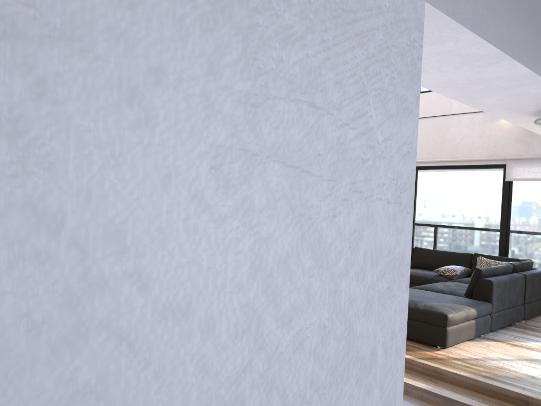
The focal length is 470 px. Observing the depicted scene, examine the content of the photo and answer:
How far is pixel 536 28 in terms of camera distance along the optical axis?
2477 millimetres

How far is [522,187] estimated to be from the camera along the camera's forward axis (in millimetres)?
6930

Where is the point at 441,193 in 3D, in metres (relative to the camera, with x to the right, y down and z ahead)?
(2.87, -0.28, 7.86)

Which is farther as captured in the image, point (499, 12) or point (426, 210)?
point (426, 210)

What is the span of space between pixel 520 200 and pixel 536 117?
3755 millimetres

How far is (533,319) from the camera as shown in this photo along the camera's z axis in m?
5.88

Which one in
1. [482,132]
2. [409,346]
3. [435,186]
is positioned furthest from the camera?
[435,186]

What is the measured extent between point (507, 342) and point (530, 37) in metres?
3.37

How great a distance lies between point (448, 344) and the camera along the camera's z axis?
433 centimetres

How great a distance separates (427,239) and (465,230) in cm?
68

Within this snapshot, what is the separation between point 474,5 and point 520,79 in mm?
842

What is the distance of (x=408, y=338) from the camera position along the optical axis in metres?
4.60

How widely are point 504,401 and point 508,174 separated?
4397 mm

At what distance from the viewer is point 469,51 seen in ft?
7.25

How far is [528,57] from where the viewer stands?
2.42 metres

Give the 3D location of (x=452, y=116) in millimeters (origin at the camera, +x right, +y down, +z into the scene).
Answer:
(2975, -1539, 7658)

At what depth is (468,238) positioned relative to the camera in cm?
749

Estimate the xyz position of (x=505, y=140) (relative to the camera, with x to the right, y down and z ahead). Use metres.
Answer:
(3.54, -1.05, 7.04)

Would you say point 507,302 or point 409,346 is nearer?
point 409,346

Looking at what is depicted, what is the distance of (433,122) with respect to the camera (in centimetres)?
790

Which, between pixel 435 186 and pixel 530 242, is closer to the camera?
pixel 530 242

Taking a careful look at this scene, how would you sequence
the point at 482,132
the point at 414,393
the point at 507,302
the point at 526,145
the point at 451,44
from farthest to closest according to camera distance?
the point at 482,132 > the point at 526,145 > the point at 507,302 > the point at 414,393 > the point at 451,44

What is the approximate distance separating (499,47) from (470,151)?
567cm
